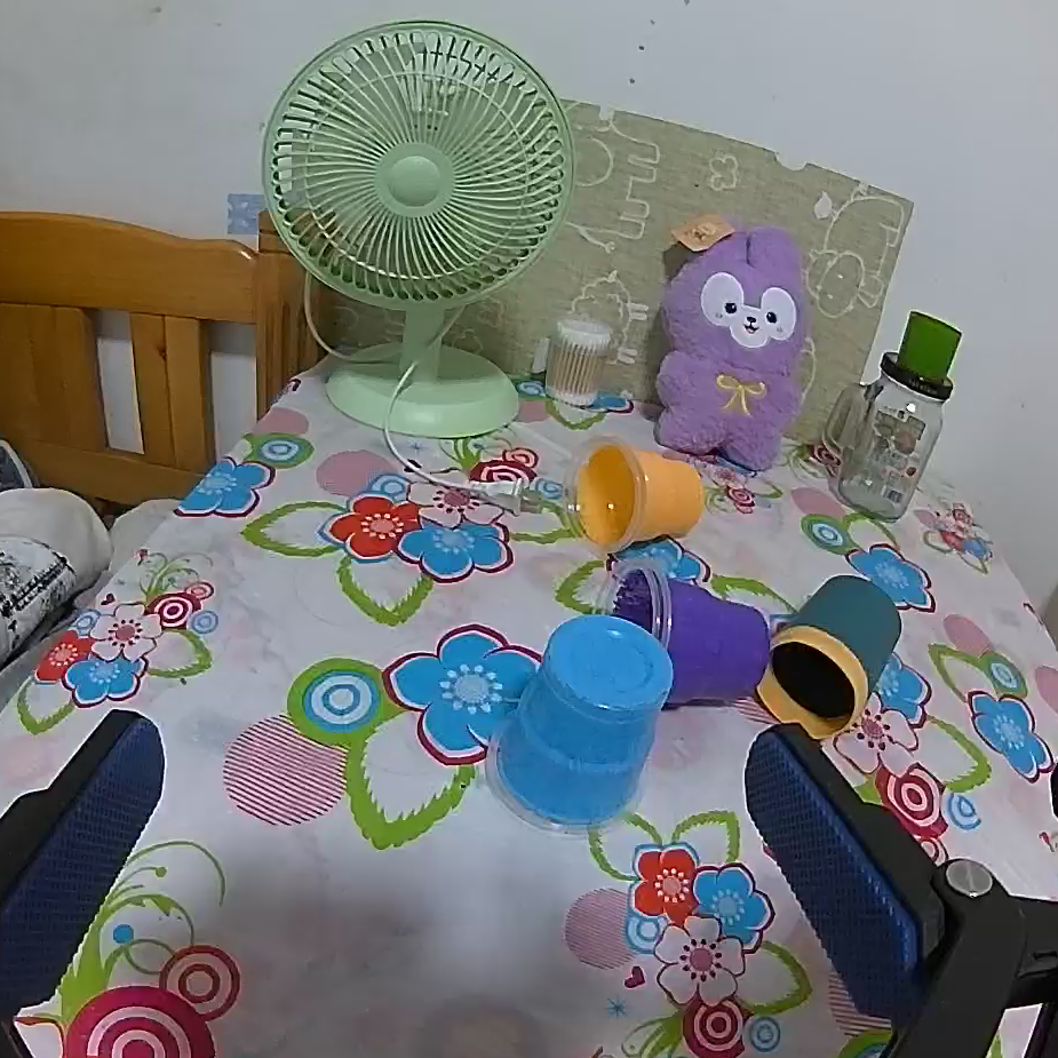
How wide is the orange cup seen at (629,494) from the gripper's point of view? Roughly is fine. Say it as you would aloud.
nine centimetres
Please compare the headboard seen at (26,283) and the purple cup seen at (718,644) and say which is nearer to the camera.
the purple cup
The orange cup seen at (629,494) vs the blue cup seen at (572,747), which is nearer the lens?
the blue cup
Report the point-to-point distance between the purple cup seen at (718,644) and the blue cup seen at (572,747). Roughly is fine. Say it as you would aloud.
ten centimetres
